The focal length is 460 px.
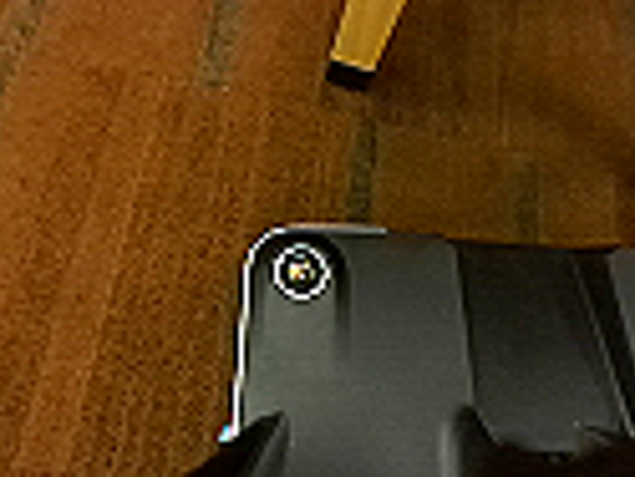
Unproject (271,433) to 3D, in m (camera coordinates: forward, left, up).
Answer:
(0.121, 0.012, -0.051)

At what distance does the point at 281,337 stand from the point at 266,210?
372 mm

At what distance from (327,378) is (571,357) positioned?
0.905 ft

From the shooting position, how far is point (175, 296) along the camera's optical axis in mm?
735

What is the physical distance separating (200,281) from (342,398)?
386mm

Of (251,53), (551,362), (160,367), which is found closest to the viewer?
(551,362)

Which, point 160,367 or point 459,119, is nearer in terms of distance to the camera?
point 160,367

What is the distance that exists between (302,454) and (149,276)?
430 millimetres

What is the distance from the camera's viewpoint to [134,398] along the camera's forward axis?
0.692m

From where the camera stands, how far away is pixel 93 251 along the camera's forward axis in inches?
29.21

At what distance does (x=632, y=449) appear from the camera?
0.118m

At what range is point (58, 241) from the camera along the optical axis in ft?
2.434

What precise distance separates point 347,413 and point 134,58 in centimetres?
72.3

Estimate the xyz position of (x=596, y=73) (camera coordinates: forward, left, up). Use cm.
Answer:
(97.5, -62.0, 36.7)

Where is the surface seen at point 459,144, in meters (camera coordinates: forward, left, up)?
(0.873, -0.276, 0.182)

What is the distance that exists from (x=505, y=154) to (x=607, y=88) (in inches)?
12.85

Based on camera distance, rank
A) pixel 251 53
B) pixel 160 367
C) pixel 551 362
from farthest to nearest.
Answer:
pixel 251 53 > pixel 160 367 > pixel 551 362

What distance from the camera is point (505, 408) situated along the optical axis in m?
0.462

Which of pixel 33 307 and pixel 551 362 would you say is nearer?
pixel 551 362

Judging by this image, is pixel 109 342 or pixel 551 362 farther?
pixel 109 342

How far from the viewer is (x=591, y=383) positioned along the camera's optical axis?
477 millimetres

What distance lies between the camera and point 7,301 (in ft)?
2.348

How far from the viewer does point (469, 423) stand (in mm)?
427
